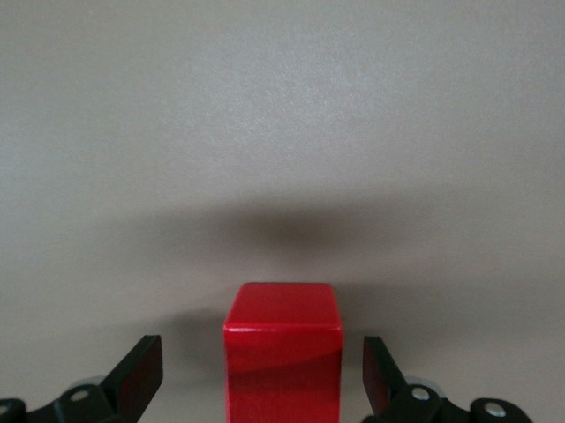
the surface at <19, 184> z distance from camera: 17.6 cm
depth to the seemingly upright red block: 13.6 cm
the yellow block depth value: Not in this picture
